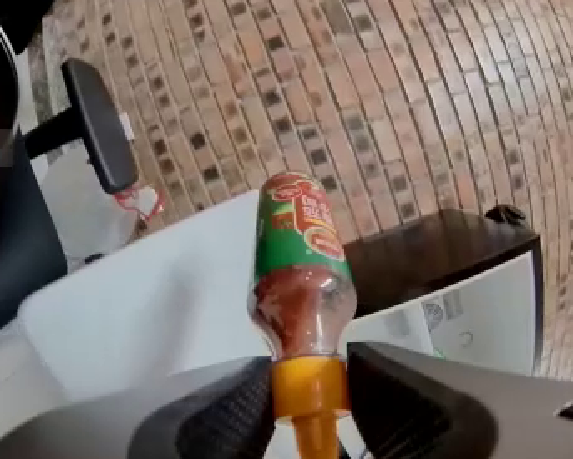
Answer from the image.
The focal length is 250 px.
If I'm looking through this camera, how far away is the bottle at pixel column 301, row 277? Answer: 109 millimeters
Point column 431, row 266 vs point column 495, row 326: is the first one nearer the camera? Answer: Yep
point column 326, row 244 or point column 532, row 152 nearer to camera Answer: Point column 326, row 244
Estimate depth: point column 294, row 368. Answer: 98 millimeters
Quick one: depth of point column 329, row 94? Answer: 582 millimeters
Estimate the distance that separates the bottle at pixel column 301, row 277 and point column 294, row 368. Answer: 39 millimeters
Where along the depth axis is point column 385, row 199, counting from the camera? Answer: 629 millimeters
